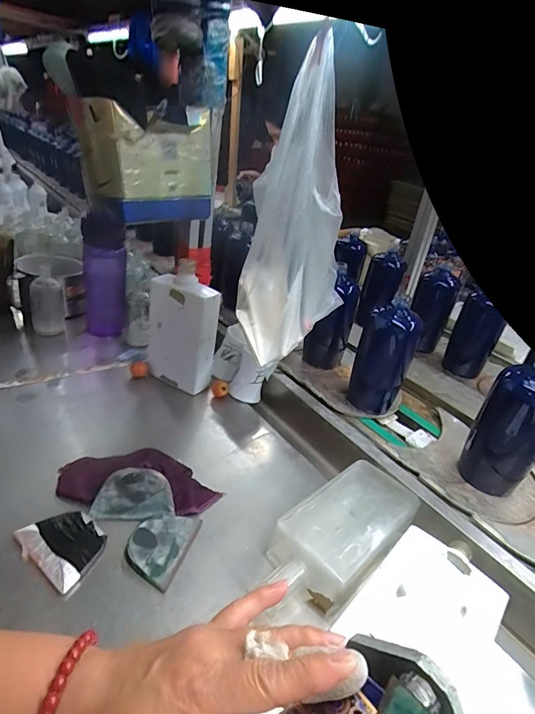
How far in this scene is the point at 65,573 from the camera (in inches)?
14.39

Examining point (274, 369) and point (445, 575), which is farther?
point (274, 369)

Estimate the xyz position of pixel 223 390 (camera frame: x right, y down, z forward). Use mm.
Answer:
(-73, 55, 670)

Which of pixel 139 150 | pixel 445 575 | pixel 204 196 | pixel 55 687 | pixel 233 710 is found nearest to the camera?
pixel 233 710

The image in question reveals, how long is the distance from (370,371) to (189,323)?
0.969 feet

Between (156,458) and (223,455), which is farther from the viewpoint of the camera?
(223,455)

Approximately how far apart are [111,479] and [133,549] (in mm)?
85

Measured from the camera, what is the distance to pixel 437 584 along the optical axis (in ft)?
1.264

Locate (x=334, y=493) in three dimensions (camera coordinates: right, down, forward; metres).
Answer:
(0.077, 0.158, 0.465)

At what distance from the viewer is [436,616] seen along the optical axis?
0.356 metres

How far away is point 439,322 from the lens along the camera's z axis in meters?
0.880

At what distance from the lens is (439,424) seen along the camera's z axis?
666 millimetres

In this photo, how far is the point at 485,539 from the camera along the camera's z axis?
457mm

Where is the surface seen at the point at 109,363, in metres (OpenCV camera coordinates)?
(-0.274, 0.012, 0.700)

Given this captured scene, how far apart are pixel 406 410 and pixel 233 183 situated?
169.6 centimetres

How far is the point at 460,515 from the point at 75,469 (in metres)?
0.461

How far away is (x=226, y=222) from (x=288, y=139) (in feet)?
1.946

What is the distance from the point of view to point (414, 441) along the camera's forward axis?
0.624 metres

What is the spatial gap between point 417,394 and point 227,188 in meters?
1.621

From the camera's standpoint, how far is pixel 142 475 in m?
0.456

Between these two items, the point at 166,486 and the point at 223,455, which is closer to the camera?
the point at 166,486

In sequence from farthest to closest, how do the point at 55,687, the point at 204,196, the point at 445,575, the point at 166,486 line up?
1. the point at 204,196
2. the point at 166,486
3. the point at 445,575
4. the point at 55,687

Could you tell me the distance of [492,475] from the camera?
1.764ft
